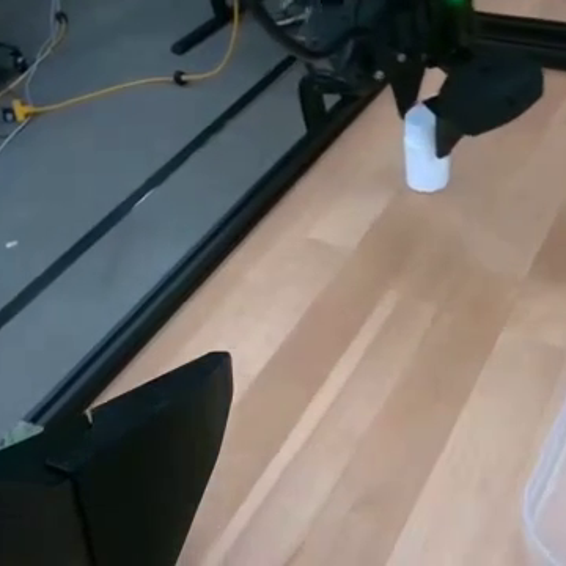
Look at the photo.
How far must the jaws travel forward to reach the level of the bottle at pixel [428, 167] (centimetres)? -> About 37 cm
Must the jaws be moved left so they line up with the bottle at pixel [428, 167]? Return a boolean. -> False
